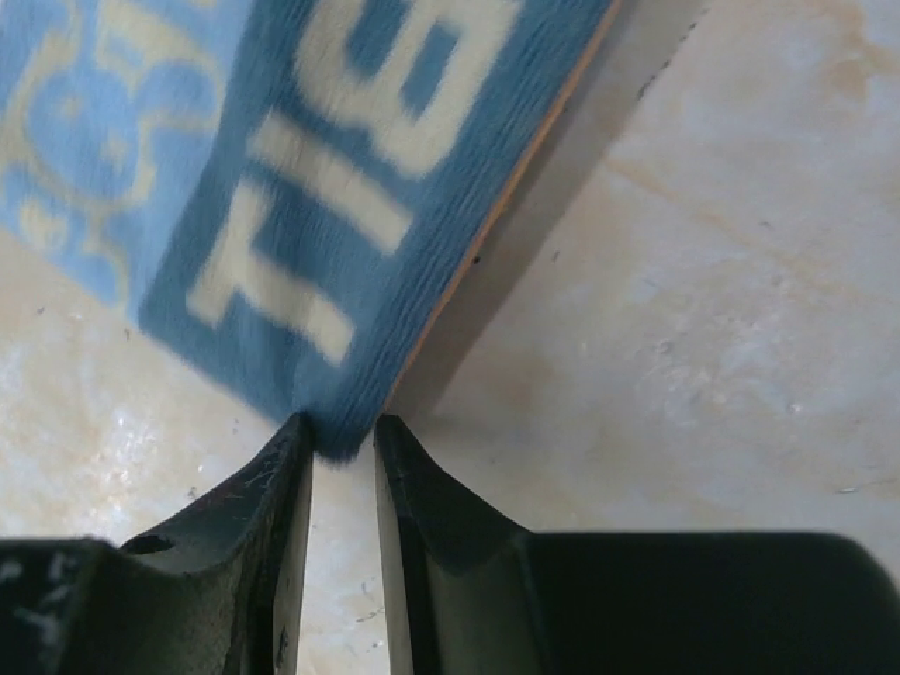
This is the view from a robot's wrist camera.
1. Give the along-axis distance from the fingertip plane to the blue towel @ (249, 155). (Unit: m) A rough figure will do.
0.04
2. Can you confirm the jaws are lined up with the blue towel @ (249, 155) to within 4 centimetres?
nope
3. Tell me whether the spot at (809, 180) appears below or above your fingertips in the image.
above
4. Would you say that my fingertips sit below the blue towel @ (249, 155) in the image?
yep
